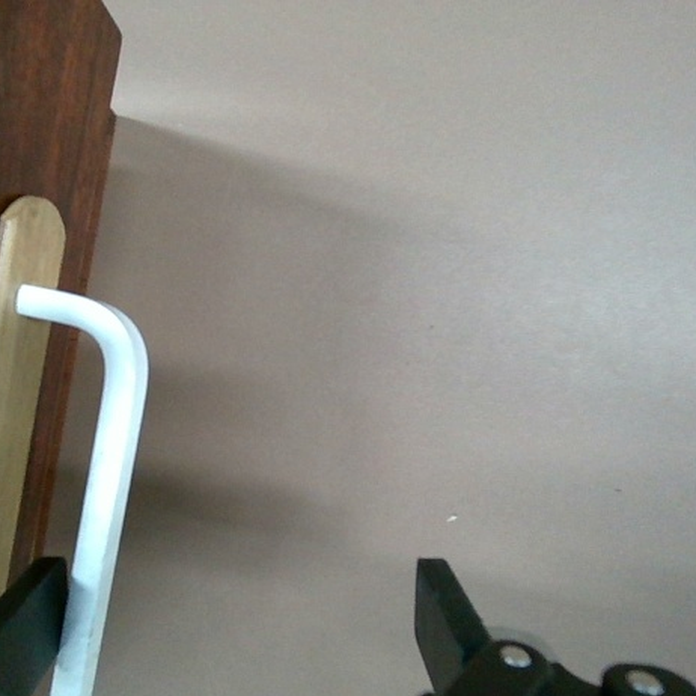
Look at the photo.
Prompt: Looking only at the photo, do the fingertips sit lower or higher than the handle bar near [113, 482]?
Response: lower

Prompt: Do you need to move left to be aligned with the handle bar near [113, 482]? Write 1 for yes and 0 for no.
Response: 1

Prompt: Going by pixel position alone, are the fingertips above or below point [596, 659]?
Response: above

